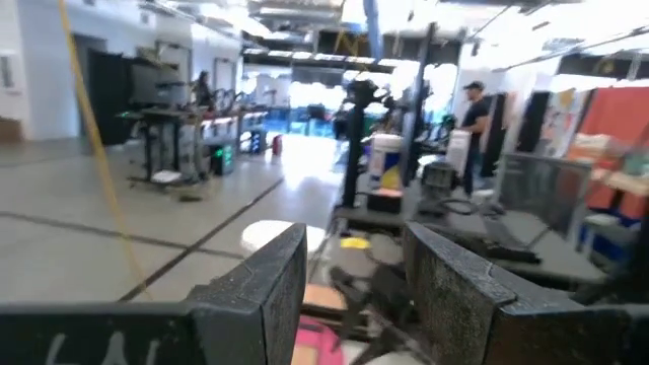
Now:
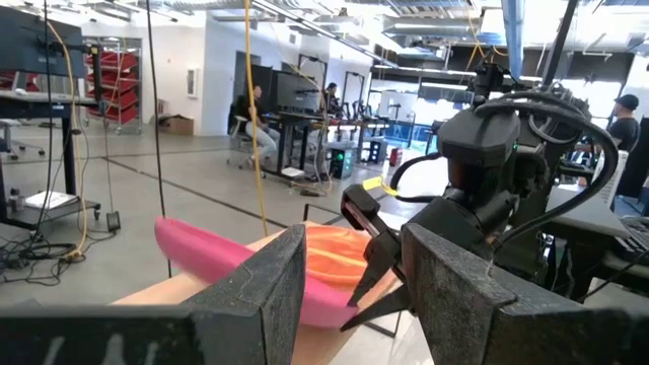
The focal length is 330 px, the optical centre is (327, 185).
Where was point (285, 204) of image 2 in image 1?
[163, 215]
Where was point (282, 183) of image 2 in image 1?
[155, 190]
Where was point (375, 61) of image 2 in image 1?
[244, 45]
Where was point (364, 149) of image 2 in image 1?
[244, 140]
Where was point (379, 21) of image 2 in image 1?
[244, 5]
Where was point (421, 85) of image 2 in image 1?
[293, 69]
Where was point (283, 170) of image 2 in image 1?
[155, 176]
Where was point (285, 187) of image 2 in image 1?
[159, 195]
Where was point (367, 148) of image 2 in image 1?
[247, 139]
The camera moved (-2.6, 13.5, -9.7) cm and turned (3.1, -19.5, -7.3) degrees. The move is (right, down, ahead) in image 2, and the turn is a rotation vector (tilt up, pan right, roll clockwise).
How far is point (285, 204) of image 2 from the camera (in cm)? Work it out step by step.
In image 1: (163, 215)
Lens distortion: small
With the camera's turn undone = (163, 215) rotated by (-3.1, 19.5, 7.3) degrees = (283, 217)
Shift in y = 217 − 204 = 13 px
Pixels from centre = 217 − 185 = 32 px
Depth = (focal length × move down − pixels from centre × move ahead) ÷ shift = (330 × 13.5 − 32 × (-9.7)) ÷ 13 = (4455 − (-310.4)) ÷ 13 = 4765.4 ÷ 13 = 366.6 cm
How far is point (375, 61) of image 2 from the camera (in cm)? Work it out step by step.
In image 1: (244, 45)
Lens distortion: small
With the camera's turn undone = (244, 45) rotated by (-3.1, 19.5, 7.3) degrees = (375, 66)
Shift in y = 66 − 61 = 5 px, too small to triangulate
Depth ≈ 551.1 cm
